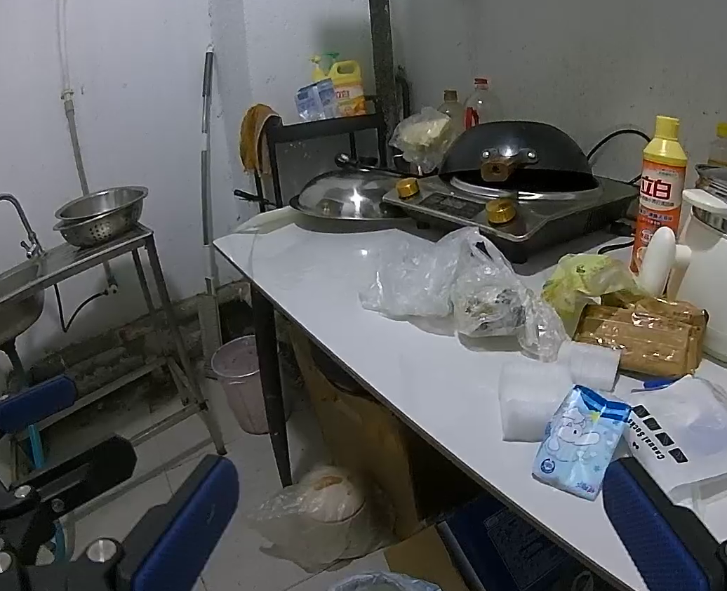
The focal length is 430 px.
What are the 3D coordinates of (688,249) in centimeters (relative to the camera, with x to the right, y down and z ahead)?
(32.8, -5.5, 34.5)

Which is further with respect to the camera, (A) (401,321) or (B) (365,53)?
(B) (365,53)

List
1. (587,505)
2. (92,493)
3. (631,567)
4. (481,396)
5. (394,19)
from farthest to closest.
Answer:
(394,19) > (481,396) > (587,505) > (631,567) > (92,493)

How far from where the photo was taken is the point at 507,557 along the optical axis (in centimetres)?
49.7

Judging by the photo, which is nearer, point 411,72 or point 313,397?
point 313,397

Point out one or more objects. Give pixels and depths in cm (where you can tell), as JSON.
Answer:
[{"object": "steel sink stand", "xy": [27, 297]}, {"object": "tissue pack", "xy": [581, 441], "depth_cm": 25.7}]

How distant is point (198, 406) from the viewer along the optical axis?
3.965 feet

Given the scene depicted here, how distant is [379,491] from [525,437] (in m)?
0.726

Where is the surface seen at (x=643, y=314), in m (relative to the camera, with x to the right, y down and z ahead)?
(0.264, 0.014, 0.346)

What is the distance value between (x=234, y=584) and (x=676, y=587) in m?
1.109

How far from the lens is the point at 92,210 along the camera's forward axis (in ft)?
3.619

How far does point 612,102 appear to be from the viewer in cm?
71.5

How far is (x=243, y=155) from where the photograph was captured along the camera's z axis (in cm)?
120.5

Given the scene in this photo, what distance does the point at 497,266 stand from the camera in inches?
16.42

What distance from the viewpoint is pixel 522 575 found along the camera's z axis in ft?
1.587

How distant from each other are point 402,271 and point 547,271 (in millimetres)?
233

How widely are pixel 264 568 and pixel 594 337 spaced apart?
96.2cm

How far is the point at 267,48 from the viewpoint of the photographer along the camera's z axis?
3.796ft
